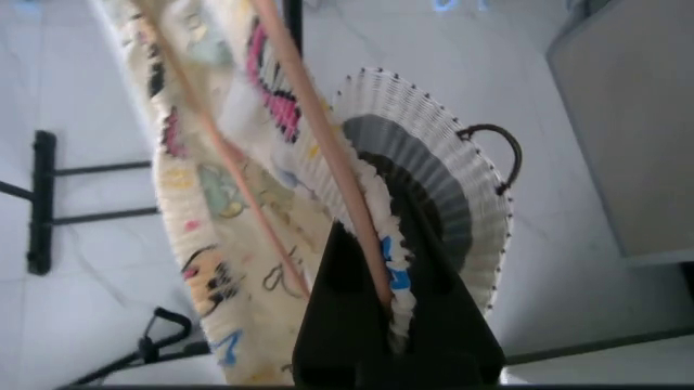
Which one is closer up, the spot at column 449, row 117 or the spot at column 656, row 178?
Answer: The closer one is the spot at column 449, row 117.
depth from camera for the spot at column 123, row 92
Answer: I'd estimate 107.3cm.
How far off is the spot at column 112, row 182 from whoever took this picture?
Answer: Estimated at 101.0cm.
